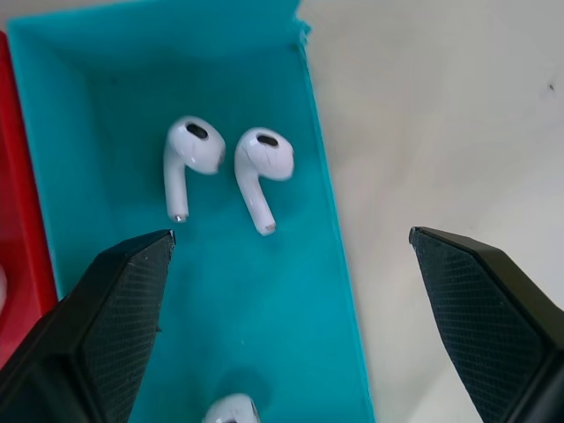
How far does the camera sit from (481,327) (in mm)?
70

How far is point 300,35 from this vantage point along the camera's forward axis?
0.491ft

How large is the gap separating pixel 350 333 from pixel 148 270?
11.0cm

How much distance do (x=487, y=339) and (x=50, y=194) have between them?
130 millimetres

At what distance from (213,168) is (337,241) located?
0.212 ft

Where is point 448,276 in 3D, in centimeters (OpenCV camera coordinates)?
(4.1, 1.6, 8.3)

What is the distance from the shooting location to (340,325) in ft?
0.527

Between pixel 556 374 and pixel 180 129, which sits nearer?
pixel 556 374

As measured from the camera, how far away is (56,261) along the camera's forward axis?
0.111 metres

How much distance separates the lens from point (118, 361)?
0.216 feet

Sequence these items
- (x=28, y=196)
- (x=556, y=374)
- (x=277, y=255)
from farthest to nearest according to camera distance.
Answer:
(x=277, y=255) > (x=28, y=196) > (x=556, y=374)

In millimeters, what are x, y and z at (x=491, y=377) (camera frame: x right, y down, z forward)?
(42, 33, 68)

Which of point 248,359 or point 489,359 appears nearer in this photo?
point 489,359

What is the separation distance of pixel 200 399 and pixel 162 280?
92mm

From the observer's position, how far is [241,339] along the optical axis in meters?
0.157

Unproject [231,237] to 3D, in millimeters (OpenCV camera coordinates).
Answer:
(-21, 12, 156)

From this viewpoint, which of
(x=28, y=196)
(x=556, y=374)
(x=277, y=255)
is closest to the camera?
(x=556, y=374)

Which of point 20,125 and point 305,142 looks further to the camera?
point 305,142

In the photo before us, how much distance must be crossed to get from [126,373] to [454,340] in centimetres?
7.3

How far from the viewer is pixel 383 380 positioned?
6.37 inches

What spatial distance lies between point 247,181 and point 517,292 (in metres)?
0.104

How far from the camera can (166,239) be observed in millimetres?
98

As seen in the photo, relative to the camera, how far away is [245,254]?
156 mm
